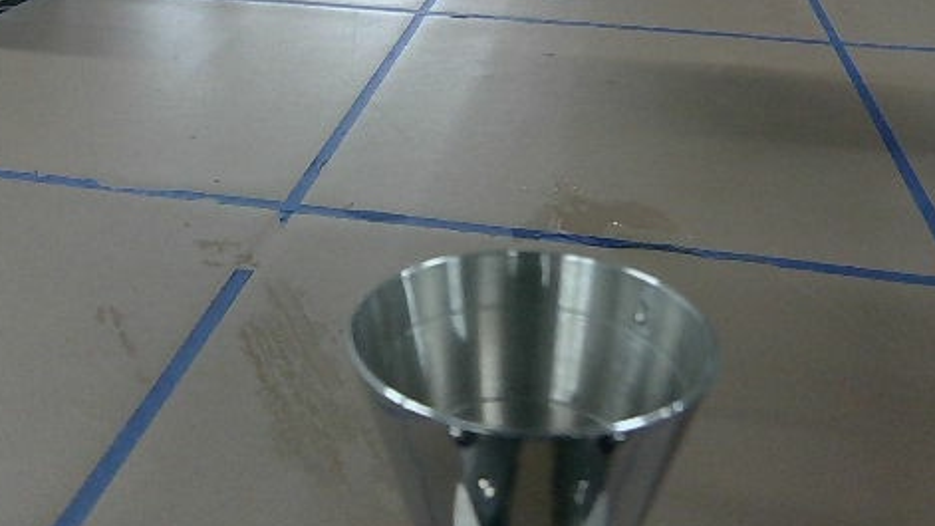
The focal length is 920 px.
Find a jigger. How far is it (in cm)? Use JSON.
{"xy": [515, 447], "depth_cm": 18.3}
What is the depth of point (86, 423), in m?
0.408
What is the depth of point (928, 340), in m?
0.469
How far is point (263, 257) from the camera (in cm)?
52.9
